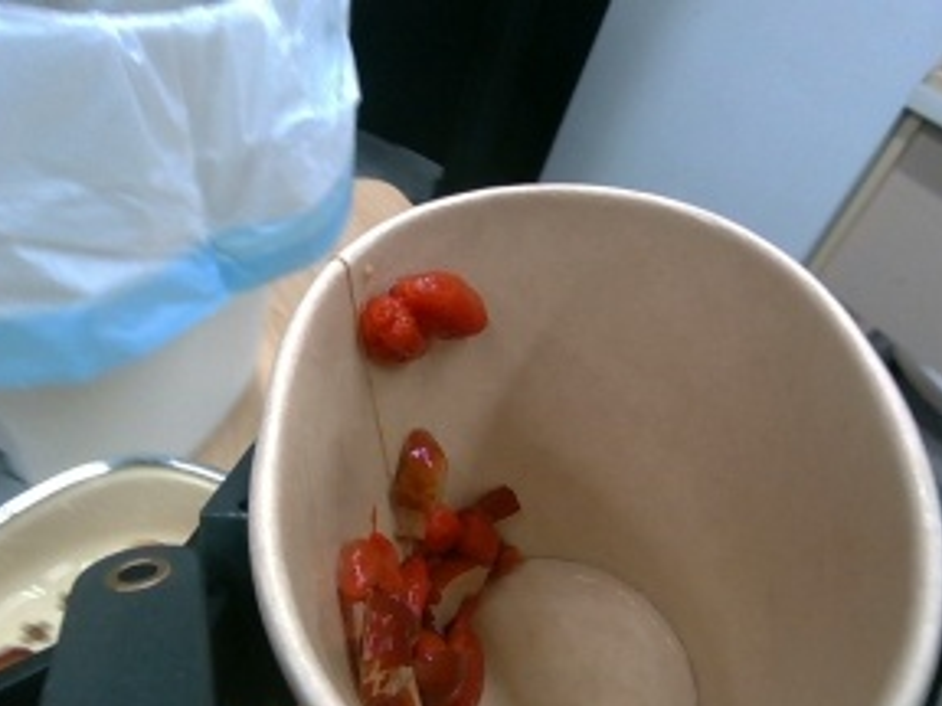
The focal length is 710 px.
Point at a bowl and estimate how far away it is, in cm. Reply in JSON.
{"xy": [708, 625], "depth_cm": 13.0}
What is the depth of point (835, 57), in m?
1.30
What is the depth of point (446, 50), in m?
1.57
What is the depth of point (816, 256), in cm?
143.0
